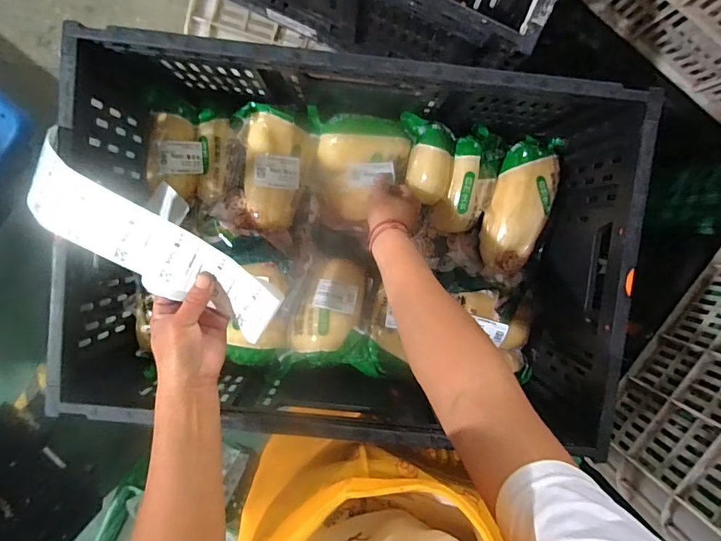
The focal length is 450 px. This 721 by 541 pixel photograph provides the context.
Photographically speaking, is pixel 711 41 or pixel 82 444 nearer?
pixel 711 41

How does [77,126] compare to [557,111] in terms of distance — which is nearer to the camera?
[77,126]

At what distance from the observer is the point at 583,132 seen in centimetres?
56.7

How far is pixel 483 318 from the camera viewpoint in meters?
0.598

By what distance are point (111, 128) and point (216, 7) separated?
0.860 feet

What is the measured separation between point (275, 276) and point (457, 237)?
25.8 centimetres

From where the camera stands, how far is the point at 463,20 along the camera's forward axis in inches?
17.21

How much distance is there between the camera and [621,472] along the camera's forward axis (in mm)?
610

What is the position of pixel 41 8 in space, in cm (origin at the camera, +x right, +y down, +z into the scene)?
(-81.9, -67.3, 114.3)

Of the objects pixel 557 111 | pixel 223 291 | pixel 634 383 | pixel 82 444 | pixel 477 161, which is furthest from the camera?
pixel 82 444

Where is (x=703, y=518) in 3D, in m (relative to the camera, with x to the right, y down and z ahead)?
(0.370, 0.268, 0.481)

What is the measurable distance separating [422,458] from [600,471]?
12.67 inches

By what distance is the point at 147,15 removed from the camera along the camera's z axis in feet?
3.892

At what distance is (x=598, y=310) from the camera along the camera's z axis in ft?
1.650

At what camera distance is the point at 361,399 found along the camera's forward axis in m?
0.687

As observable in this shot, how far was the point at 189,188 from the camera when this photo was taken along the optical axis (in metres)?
0.590

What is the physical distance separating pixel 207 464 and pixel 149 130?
1.393 ft

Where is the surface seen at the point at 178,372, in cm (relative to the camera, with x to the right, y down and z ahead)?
(-15.8, 8.9, 38.9)

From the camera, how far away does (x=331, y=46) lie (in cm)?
61.6

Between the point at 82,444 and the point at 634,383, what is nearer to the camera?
the point at 634,383

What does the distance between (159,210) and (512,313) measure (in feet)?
1.561

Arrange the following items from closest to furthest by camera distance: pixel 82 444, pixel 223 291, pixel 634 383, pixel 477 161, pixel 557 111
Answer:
pixel 223 291, pixel 557 111, pixel 477 161, pixel 634 383, pixel 82 444

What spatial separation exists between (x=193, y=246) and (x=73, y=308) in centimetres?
17.9
